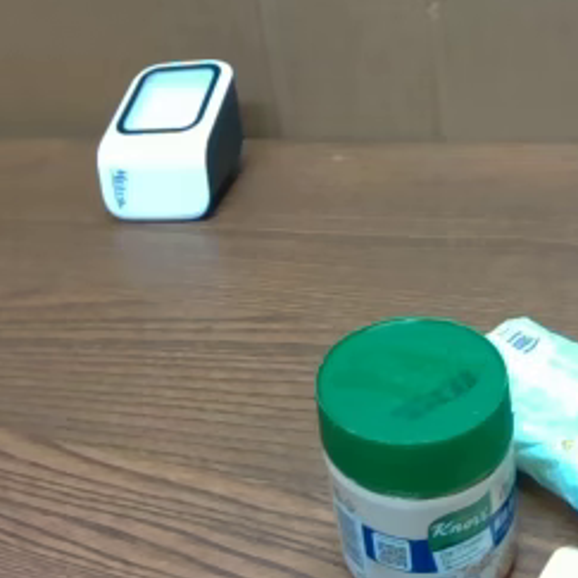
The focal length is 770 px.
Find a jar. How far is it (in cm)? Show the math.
Position in the image: (415, 398)
Endpoints: (331, 476), (512, 452)
Apparent span = sqrt((512 - 331)^2 + (476 - 452)^2) = 183 px
Real span: about 6.0 cm
Distance = focal length * real span / apparent span = 770 * 6.0 / 183 = 25.2 cm
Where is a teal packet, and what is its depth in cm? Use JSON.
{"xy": [576, 388], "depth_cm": 32.5}
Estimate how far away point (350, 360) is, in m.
0.272
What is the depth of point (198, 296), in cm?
48.2
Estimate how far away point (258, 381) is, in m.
0.398
